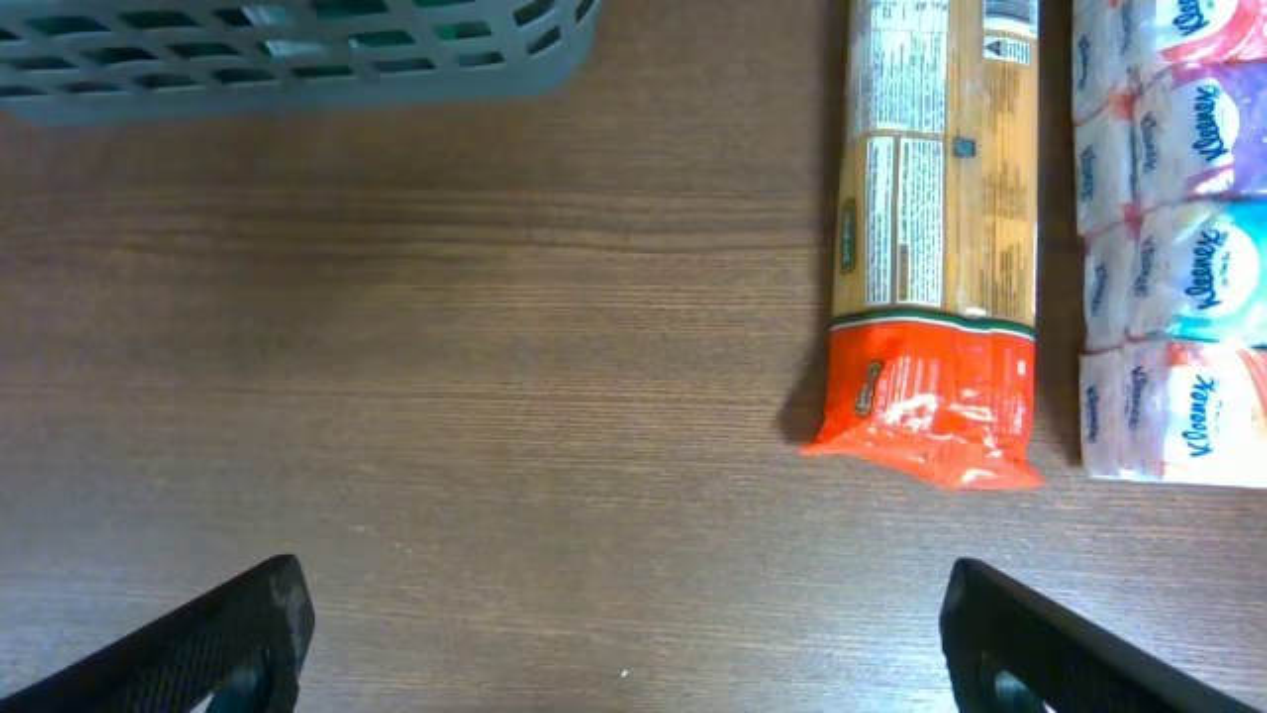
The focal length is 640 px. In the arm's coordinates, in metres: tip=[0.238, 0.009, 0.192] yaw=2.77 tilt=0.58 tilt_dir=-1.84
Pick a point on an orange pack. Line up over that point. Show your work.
Orange pack: pixel (931, 387)
Spot straight below the gripper: (659, 497)
Gap right in the image ≈ 0.110 m
Gap up in the image ≈ 0.046 m
Image right, in the arm's axes = (cos(yaw), sin(yaw)) = (cos(2.77), sin(2.77)) = (-0.932, 0.363)
Image up, in the arm's axes = (-sin(yaw), cos(yaw)) = (-0.363, -0.932)
Move = gap right × image right + gap up × image up = 0.110 × (-0.932, 0.363) + 0.046 × (-0.363, -0.932) = (-0.119, -0.003) m
Target = tip + move = (0.238, 0.009) + (-0.119, -0.003) = (0.119, 0.006) m
Distance to move = √((-0.119)² + (-0.003)²) = 0.119 m
Lined up before the move (within 0.02 m)? 0.119 ≥ 0.02, so no
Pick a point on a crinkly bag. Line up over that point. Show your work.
Crinkly bag: pixel (1198, 107)
Spot straight below the gripper: (659, 497)
Gap right in the image ≈ 0.207 m
Gap up in the image ≈ 0.150 m
Image right, in the arm's axes = (cos(yaw), sin(yaw)) = (cos(2.77), sin(2.77)) = (-0.932, 0.363)
Image up, in the arm's axes = (-sin(yaw), cos(yaw)) = (-0.363, -0.932)
Move = gap right × image right + gap up × image up = 0.207 × (-0.932, 0.363) + 0.150 × (-0.363, -0.932) = (-0.247, -0.065) m
Target = tip + move = (0.238, 0.009) + (-0.247, -0.065) = (-0.009, -0.056) m
Distance to move = √((-0.247)² + (-0.065)²) = 0.255 m
Lined up before the move (within 0.02 m)? 0.255 ≥ 0.02, so no
